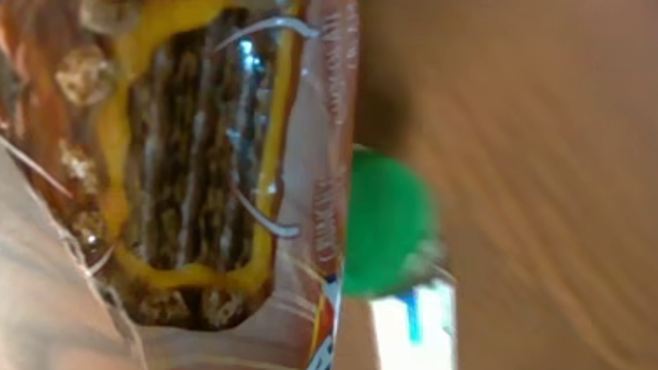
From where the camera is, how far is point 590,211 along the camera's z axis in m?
0.439

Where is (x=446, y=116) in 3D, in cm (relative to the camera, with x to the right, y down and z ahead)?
(7.1, -4.2, 36.6)

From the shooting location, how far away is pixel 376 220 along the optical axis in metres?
0.261

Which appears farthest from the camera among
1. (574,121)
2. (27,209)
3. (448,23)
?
(574,121)

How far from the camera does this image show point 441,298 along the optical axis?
39.9 centimetres

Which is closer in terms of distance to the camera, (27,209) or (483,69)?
(27,209)

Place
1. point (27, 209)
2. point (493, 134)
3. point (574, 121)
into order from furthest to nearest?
point (574, 121) > point (493, 134) > point (27, 209)

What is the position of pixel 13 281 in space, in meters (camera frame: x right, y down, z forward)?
(-0.164, 0.050, 0.276)

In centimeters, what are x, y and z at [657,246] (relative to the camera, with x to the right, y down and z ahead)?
(25.6, 4.9, 48.0)

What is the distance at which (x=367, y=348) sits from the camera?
0.384m

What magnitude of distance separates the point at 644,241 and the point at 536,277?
0.106 m

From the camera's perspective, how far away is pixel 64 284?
0.288 m

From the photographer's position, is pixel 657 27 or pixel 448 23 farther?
pixel 657 27

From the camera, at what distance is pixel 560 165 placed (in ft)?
1.365

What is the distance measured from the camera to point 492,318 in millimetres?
424

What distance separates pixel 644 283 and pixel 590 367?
8.0cm

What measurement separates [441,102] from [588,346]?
0.832 ft

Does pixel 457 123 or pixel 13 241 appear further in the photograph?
pixel 457 123

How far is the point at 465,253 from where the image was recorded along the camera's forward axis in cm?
39.8

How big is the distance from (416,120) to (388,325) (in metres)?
0.136

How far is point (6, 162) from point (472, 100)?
0.272 metres

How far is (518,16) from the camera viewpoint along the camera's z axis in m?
0.370

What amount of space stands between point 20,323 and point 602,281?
16.33 inches
